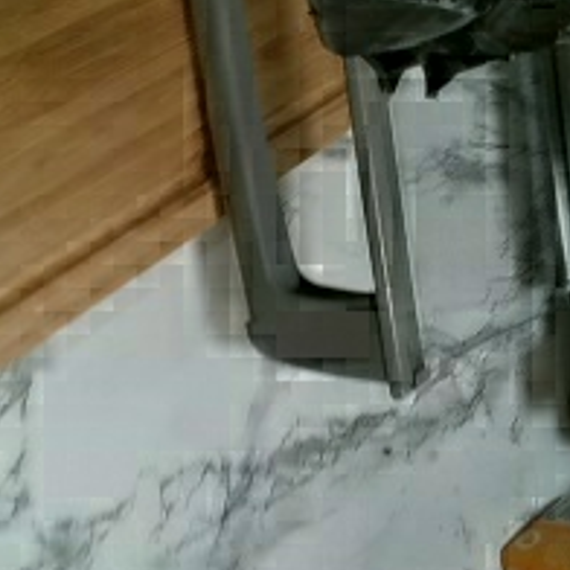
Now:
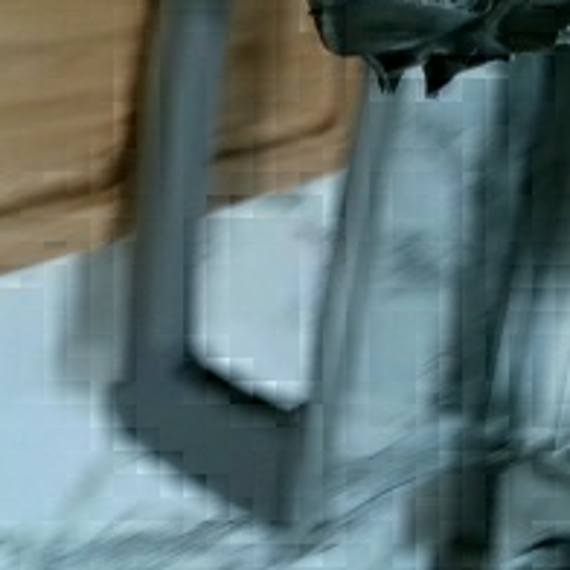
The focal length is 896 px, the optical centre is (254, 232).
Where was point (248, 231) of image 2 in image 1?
[321, 181]
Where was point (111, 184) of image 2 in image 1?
[205, 179]
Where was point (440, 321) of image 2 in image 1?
[496, 215]
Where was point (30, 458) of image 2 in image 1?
[215, 398]
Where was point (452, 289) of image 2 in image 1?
[501, 177]
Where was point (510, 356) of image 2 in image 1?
[569, 226]
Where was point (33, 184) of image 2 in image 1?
[157, 197]
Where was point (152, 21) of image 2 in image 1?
[199, 57]
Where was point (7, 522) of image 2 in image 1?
[214, 449]
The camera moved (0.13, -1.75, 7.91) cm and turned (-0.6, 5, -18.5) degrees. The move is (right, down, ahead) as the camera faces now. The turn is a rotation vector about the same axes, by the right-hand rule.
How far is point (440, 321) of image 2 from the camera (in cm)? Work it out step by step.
Same point in image 1: (496, 215)
Lens distortion: small
Corrected for the turn = (496, 215) rotated by (0.6, -5, 18.5) degrees = (410, 270)
Disparity in y = 270 - 321 = -51 px
Pixels from centre = 270 - 232 = 38 px
Depth = (focal length * move down - pixels from centre * move ahead) / disparity = (896 * (-1.75) - 38 * 7.91) / (-51) = (-1568 - 300.58) / (-51) = -1868.58 / (-51) = 36.6 cm
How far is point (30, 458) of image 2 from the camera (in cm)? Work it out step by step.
Same point in image 1: (215, 398)
Lens distortion: small
Corrected for the turn = (215, 398) rotated by (0.6, -5, 18.5) degrees = (88, 356)
Disparity in y = 356 - 458 = -102 px
Pixels from centre = 356 - 232 = 124 px
Depth = (focal length * move down - pixels from centre * move ahead) / disparity = (896 * (-1.75) - 124 * 7.91) / (-102) = (-1568 - 980.84) / (-102) = -2548.84 / (-102) = 25.0 cm
